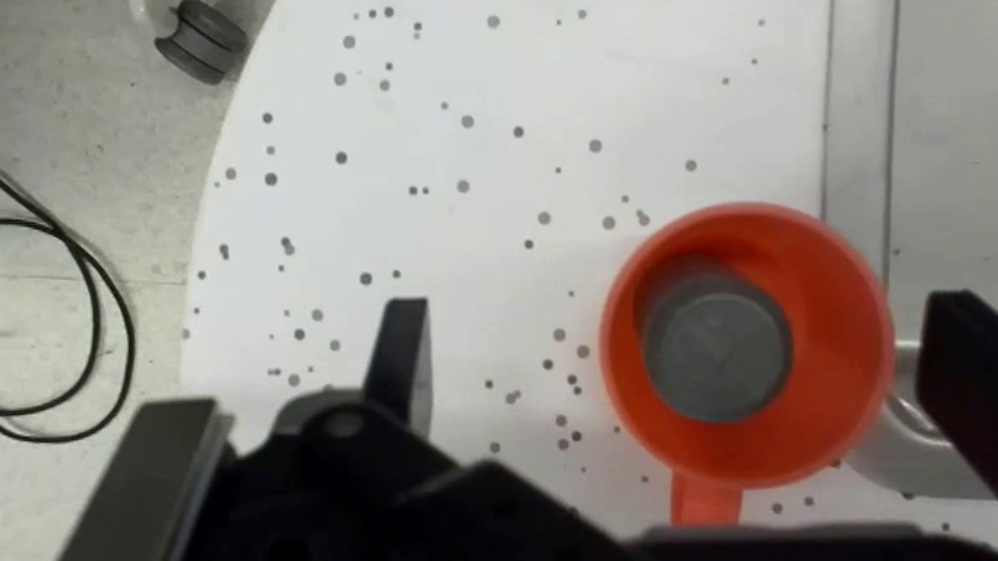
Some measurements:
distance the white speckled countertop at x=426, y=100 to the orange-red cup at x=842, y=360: 0.117 meters
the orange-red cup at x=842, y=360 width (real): 0.058 meters
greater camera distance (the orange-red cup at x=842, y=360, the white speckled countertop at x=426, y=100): the white speckled countertop
